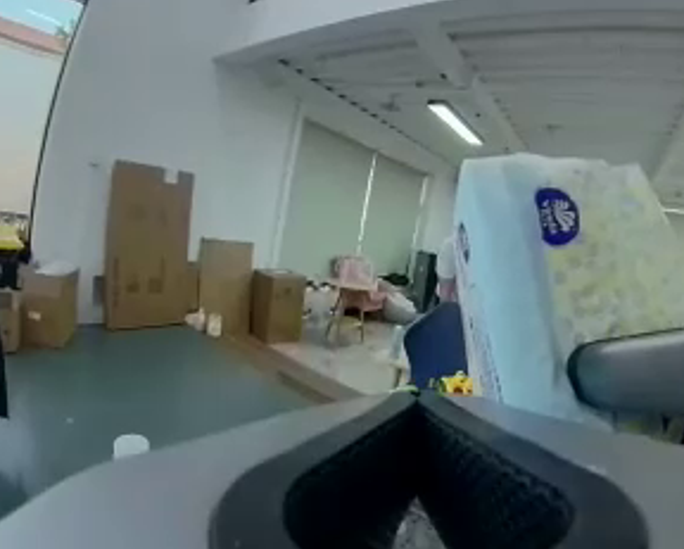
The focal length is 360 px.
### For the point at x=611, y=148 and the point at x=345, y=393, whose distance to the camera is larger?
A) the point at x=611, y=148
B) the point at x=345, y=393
A)

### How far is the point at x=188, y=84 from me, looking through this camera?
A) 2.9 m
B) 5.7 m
A)

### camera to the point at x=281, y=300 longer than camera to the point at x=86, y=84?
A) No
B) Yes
B)

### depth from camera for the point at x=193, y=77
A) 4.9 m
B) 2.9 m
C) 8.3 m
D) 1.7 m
B)

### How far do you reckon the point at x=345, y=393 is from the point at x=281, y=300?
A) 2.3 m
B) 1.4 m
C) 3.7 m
B)

